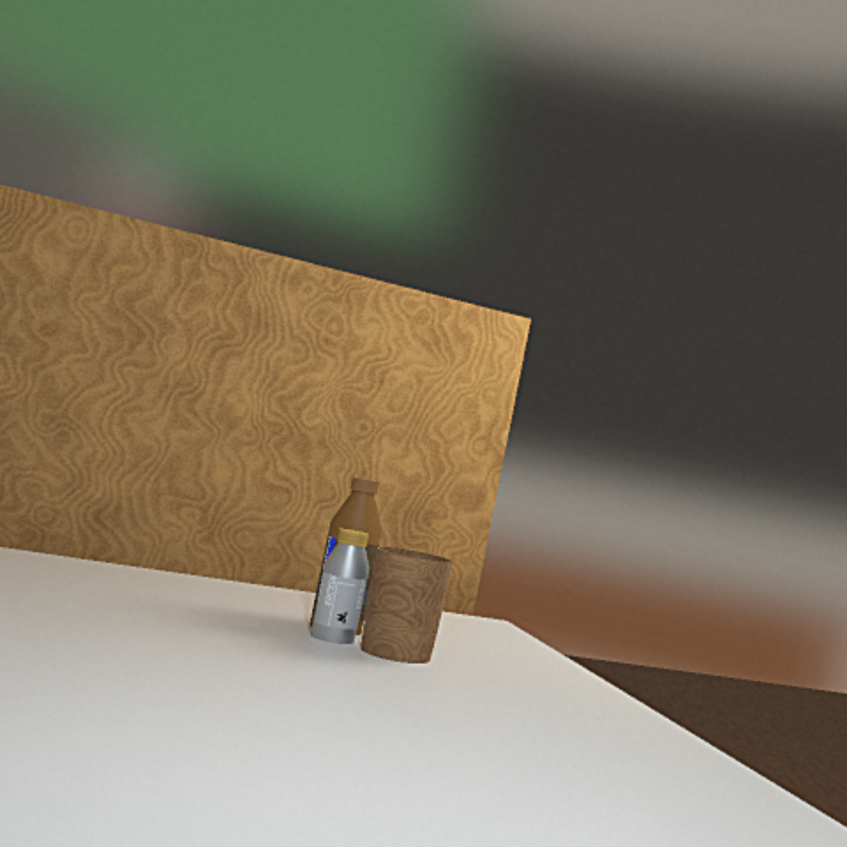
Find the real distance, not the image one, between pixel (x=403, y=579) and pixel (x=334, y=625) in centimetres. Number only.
9.3
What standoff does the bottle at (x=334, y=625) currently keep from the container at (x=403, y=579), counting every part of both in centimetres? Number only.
0.8
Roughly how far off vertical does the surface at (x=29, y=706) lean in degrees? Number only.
90
